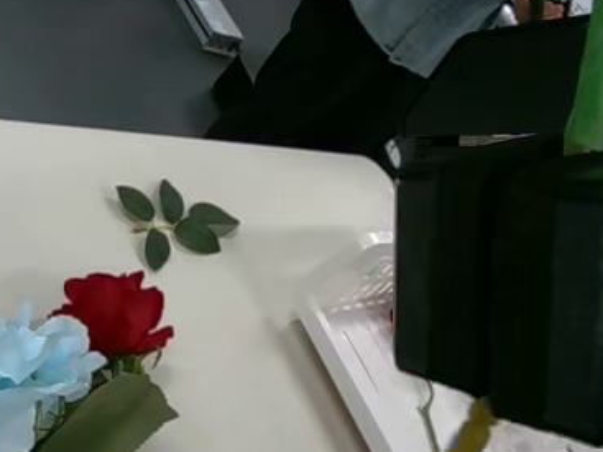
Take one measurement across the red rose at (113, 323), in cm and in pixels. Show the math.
Actual size ≈ 6.2 cm
Edge pixels: (108, 275), (117, 357)
Apparent size = √((117 - 108)² + (357 - 275)²) = 82 px
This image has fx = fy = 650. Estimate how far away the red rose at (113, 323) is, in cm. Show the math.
Depth = focal length × actual size / apparent size = 650 × 6.2 / 82 = 49.1 cm
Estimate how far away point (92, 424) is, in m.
0.41
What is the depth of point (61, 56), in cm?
196.7
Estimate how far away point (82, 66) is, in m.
2.01
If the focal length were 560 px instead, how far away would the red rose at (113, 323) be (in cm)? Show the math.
Depth = focal length × actual size / apparent size = 560 × 6.2 / 82 = 42.3 cm
